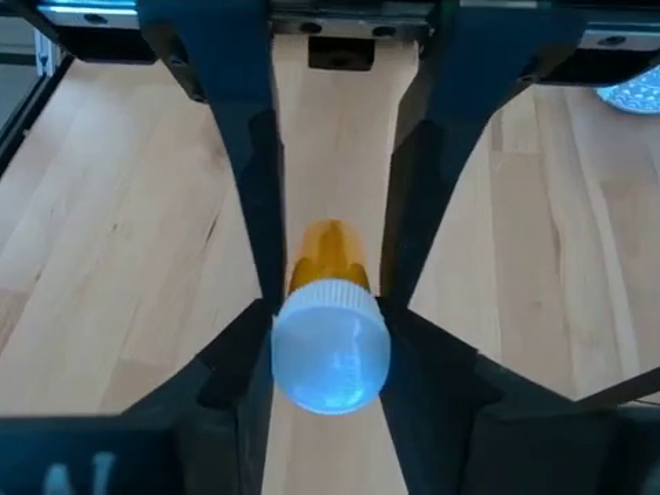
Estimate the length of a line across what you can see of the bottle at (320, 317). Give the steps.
Real span ≈ 2.1 cm
Edge pixels: (277, 317), (381, 317)
Apparent span = 381 - 277 = 104 px
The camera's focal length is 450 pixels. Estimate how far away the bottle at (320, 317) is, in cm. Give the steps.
Distance from the camera = focal length × real span / apparent span = 450 × 2.1 / 104 = 9.1 cm
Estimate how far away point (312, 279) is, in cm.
10.3
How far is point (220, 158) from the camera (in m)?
0.438
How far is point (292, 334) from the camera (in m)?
0.088
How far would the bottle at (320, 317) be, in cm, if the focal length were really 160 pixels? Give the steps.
Distance from the camera = focal length × real span / apparent span = 160 × 2.1 / 104 = 3.2 cm
